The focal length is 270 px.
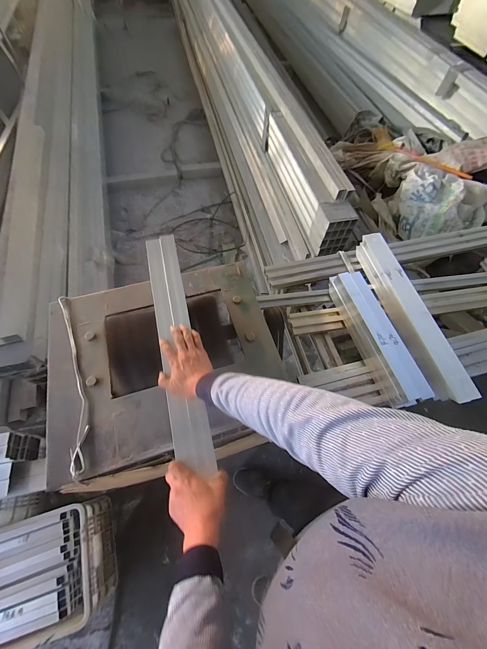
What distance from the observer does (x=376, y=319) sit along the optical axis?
0.866 m

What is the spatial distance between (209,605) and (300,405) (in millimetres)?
295

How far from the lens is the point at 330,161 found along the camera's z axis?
136.8 cm

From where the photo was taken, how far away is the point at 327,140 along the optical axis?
2177mm

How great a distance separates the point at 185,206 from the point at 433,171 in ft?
5.336

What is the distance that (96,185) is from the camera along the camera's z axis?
177.2 cm

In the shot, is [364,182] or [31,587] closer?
[31,587]

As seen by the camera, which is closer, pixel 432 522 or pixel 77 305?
pixel 432 522

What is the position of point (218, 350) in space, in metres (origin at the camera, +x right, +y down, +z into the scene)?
(-0.069, 0.073, 0.751)

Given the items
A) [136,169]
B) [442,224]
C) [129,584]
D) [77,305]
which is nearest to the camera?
[77,305]

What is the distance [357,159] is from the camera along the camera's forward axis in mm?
1987

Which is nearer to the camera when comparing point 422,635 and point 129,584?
point 422,635

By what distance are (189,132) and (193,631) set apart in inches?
114.47

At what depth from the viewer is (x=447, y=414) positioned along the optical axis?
135.9 cm

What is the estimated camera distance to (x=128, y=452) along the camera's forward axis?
2.008 ft

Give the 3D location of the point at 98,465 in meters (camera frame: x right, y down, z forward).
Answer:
(-0.321, 0.312, 0.599)

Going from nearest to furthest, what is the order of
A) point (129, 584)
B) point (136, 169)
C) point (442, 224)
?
point (129, 584)
point (442, 224)
point (136, 169)

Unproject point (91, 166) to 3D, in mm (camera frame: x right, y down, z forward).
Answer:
(-1016, -1061, 1810)

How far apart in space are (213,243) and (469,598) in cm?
186.9

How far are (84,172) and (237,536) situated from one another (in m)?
2.192

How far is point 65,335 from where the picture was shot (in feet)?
2.392

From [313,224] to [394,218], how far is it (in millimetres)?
663

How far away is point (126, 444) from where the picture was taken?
620 mm
